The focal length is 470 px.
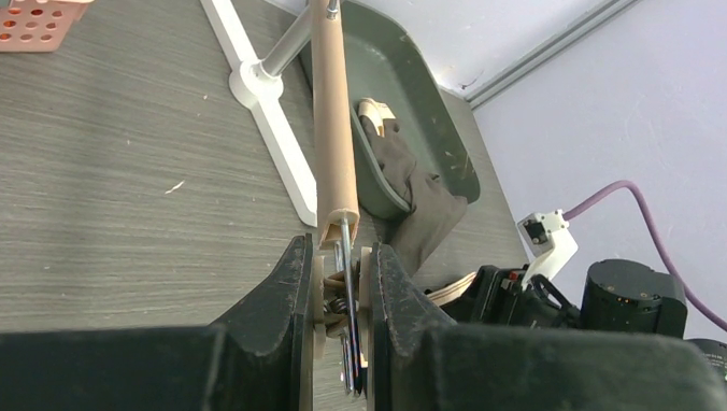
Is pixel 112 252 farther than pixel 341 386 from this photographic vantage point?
No

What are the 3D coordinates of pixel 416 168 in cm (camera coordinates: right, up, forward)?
(6.7, 4.7, 59.3)

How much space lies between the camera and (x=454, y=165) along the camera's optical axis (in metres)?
0.748

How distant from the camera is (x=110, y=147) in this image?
39.0cm

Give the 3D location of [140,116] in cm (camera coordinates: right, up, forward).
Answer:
(-20.9, 8.3, 42.4)

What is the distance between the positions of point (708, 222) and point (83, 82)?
0.873m

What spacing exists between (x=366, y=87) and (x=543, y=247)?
0.399 meters

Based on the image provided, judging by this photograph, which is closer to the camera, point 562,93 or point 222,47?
point 222,47

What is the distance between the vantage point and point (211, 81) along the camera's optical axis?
0.508 metres

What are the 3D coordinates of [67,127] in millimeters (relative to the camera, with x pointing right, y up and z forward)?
(-244, 64, 370)

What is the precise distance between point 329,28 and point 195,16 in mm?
423

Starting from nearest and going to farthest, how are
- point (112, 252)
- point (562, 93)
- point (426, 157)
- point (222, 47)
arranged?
point (112, 252)
point (222, 47)
point (426, 157)
point (562, 93)

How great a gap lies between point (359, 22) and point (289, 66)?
18.7 centimetres

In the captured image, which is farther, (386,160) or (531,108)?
(531,108)

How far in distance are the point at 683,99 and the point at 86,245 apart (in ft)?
2.942

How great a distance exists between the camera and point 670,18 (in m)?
0.821

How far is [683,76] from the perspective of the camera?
2.612ft

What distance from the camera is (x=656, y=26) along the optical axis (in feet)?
2.735

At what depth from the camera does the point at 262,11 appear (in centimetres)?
63.6

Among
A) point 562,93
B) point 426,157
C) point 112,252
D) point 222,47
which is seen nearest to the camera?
point 112,252

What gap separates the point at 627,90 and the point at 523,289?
59.5 centimetres

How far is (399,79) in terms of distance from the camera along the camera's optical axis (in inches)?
31.53

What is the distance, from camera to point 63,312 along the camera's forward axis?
0.313 metres
